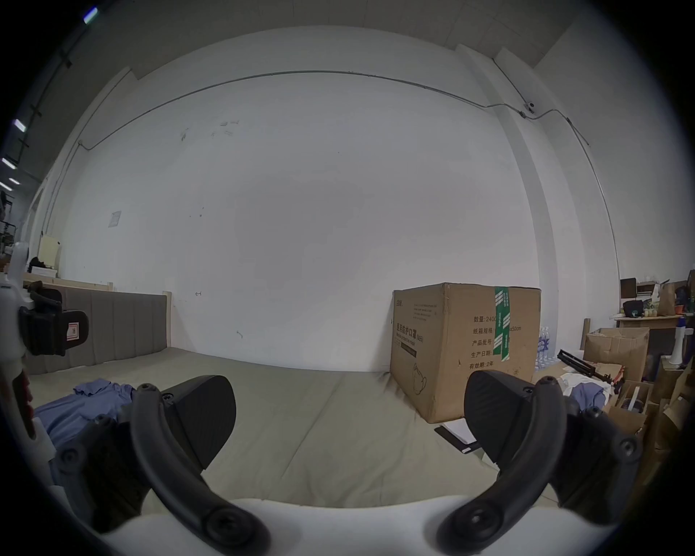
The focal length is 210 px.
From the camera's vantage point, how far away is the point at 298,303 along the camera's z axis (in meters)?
1.160

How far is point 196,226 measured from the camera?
115.0cm

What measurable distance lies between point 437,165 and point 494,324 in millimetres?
1268

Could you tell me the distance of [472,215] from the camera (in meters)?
1.289

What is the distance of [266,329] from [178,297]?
69.8cm

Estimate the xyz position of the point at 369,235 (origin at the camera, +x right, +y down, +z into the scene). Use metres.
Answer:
(0.138, -0.263, 1.234)

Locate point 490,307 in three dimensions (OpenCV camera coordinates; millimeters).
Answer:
(502, 101, 604)

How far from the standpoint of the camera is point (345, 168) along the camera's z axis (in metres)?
1.277

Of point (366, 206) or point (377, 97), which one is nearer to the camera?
point (366, 206)

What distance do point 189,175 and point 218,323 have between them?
46.37 inches

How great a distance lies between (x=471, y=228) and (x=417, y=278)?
1.914 ft

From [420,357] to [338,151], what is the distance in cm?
137.7

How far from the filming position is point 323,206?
123.4 centimetres

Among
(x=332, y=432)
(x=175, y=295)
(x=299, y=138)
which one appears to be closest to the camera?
(x=332, y=432)

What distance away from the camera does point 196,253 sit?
3.720ft

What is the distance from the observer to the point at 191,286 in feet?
3.637

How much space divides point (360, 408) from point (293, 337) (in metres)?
0.602

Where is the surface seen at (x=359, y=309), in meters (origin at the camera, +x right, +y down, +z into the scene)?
(0.074, 0.179, 1.185)

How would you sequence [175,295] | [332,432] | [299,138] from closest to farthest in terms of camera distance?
[332,432] → [175,295] → [299,138]

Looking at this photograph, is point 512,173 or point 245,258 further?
point 512,173

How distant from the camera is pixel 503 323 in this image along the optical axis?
598 millimetres

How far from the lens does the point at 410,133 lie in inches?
53.47
